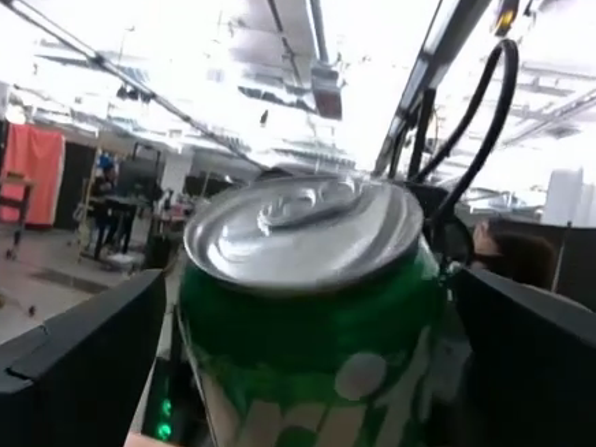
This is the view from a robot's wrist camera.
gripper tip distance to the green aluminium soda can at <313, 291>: 19 millimetres
